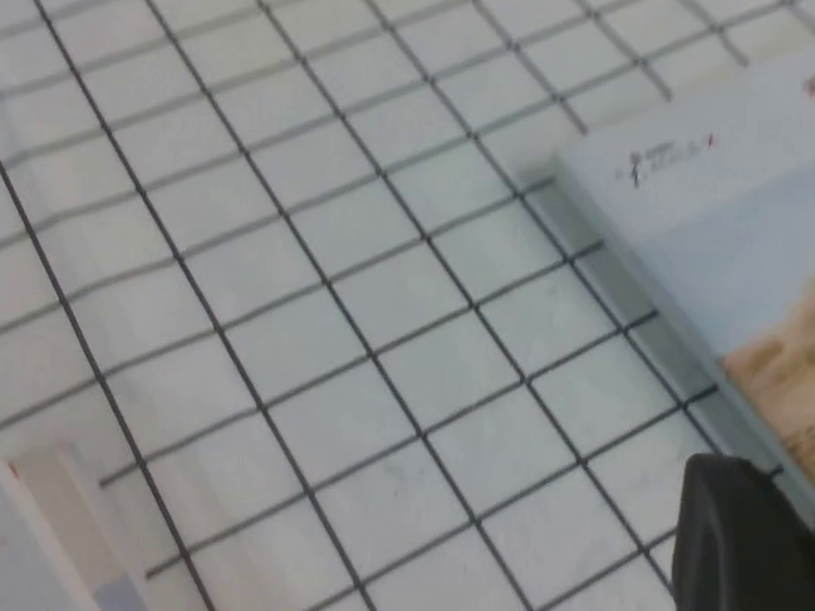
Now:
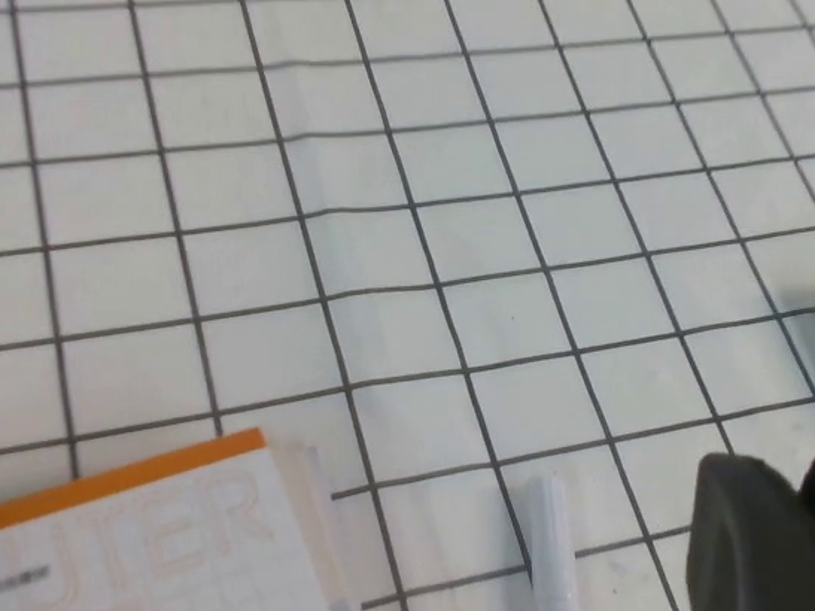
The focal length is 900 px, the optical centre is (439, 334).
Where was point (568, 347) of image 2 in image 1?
[318, 279]
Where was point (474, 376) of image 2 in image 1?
[229, 332]
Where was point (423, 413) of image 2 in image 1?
[182, 380]
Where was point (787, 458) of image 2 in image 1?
[546, 326]
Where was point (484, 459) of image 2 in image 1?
[250, 406]
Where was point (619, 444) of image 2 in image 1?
[381, 356]
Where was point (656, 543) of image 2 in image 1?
[430, 436]
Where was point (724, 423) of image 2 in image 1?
[483, 308]
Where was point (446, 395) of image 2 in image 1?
[202, 358]
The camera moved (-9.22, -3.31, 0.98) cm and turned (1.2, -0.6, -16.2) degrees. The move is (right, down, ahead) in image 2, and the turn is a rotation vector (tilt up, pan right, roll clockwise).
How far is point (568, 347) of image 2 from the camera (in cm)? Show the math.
Same point in image 1: (318, 279)
Lens distortion: small
With the camera's turn undone = (318, 279) rotated by (-1.2, 0.6, 16.2) degrees = (345, 268)
Shift in x = 345 - 568 = -223 px
Pixels from centre = 345 - 439 = -94 px
Depth = (focal length * move right - pixels from centre * move ahead) / shift = (900 * (-9.22) - (-94) * 0.98) / (-223) = (-8298 - (-92.12)) / (-223) = -8205.88 / (-223) = 36.8 cm
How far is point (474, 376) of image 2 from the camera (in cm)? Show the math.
Same point in image 1: (229, 332)
Lens distortion: small
With the camera's turn undone = (229, 332) rotated by (-1.2, 0.6, 16.2) degrees = (245, 294)
Shift in x = 245 - 474 = -229 px
Pixels from centre = 245 - 439 = -194 px
Depth = (focal length * move right - pixels from centre * move ahead) / shift = (900 * (-9.22) - (-194) * 0.98) / (-229) = (-8298 - (-190.12)) / (-229) = -8107.88 / (-229) = 35.4 cm
